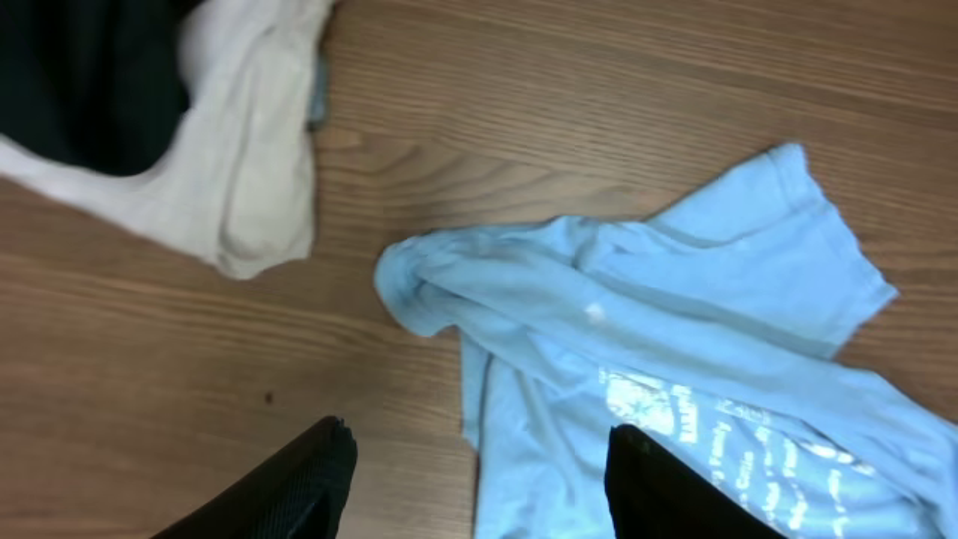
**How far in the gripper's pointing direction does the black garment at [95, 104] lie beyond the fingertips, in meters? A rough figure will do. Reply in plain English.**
The gripper's remaining advance to be level with the black garment at [95, 104] is 0.16 m.

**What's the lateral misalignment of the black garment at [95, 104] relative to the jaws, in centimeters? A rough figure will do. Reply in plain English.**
The TCP must translate sideways to align with the black garment at [95, 104], by 18 cm to the left.

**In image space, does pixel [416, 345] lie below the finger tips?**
No.

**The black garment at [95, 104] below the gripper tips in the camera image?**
No.

